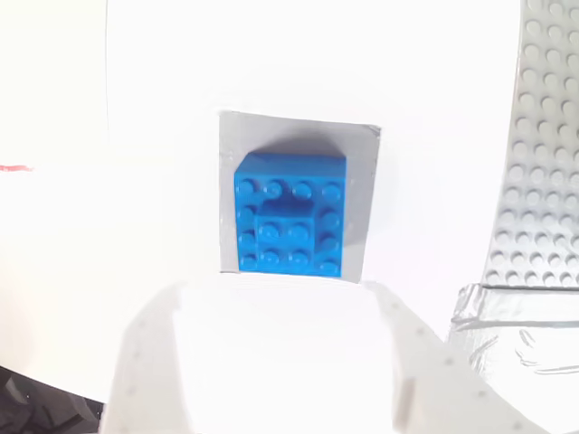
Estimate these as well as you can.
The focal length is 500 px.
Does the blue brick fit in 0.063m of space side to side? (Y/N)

Y.

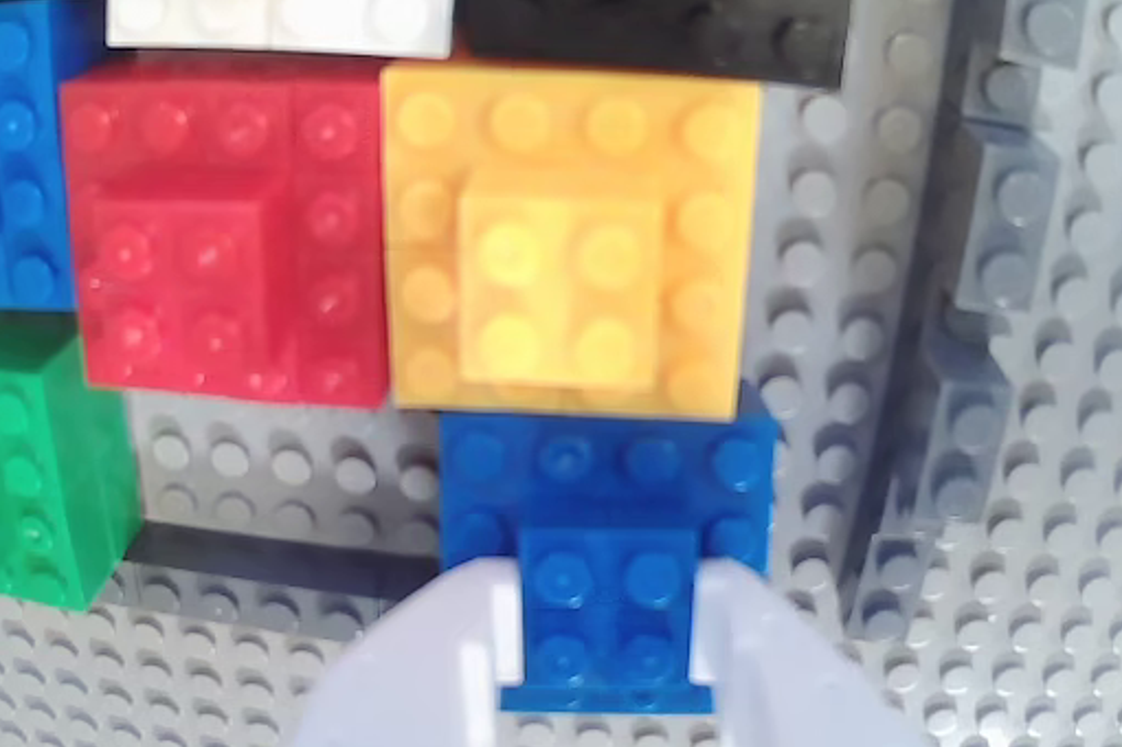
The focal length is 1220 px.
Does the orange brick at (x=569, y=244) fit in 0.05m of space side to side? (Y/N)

Y.

